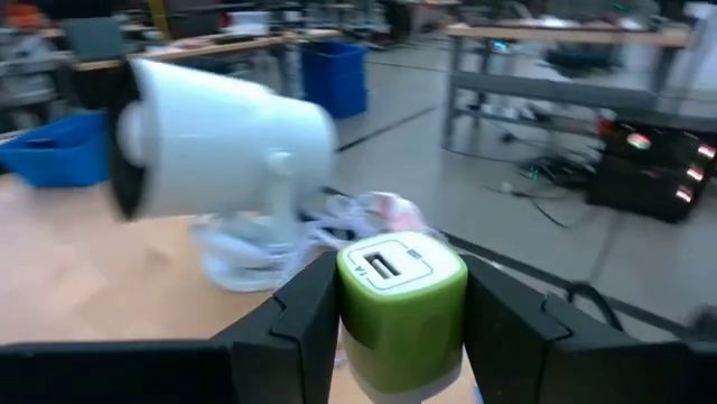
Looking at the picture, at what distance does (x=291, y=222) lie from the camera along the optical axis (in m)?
0.286

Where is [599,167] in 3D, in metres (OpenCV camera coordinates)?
(1.284, -0.196, 1.924)

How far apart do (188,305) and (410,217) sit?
19.5 centimetres

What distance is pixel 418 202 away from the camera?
204.4 centimetres

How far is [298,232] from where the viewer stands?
0.974 ft

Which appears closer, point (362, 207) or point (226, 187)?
point (226, 187)

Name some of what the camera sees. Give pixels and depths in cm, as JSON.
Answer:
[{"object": "white lamp", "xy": [224, 134], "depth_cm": 23.0}, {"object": "small green cube charger", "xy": [400, 284], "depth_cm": 8.2}]

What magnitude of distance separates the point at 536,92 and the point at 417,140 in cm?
92.9

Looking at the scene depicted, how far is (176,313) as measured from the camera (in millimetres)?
286

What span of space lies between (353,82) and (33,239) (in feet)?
10.357

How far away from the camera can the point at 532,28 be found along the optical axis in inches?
80.05

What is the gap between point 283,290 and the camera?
78mm

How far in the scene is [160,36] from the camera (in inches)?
89.65

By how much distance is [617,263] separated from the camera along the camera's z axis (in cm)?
154.7

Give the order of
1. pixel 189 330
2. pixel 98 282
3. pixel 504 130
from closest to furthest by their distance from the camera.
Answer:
pixel 189 330 → pixel 98 282 → pixel 504 130

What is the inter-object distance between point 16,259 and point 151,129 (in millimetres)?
278

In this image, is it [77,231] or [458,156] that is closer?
[77,231]

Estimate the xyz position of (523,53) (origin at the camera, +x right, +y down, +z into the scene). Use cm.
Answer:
(145.2, -133.8, 319.3)
